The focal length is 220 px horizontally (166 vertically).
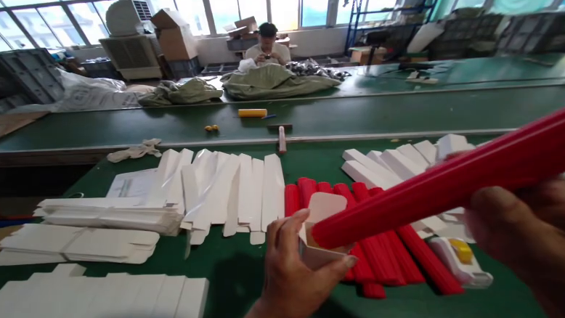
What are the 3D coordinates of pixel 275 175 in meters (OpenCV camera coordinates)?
(-0.030, 0.075, 0.795)

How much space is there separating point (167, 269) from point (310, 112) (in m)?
1.23

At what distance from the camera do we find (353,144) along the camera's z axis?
103.5 centimetres

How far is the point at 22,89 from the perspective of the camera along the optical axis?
1.93 m

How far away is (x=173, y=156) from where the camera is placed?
874mm

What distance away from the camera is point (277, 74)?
5.151 feet

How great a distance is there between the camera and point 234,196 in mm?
679

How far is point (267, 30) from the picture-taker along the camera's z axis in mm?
1953

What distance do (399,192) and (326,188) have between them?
50.5cm

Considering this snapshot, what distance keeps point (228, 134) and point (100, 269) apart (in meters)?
0.84

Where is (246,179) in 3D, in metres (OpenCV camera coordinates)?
(-0.122, 0.090, 0.733)

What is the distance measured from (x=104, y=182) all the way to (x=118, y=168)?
0.334ft

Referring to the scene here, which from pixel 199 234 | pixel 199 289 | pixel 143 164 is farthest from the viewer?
pixel 143 164

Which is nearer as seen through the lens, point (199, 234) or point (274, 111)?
point (199, 234)

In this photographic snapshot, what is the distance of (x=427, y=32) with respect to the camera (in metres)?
5.88

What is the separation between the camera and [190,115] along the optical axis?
1.45 m

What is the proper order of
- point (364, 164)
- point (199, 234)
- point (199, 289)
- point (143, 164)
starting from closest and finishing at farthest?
point (199, 289), point (199, 234), point (364, 164), point (143, 164)

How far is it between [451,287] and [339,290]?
21.0 centimetres

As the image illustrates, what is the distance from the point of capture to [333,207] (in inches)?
10.97

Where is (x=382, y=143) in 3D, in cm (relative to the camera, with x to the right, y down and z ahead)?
(44.1, -9.9, 106.0)

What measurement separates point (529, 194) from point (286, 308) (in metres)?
0.24

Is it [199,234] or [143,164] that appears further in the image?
[143,164]
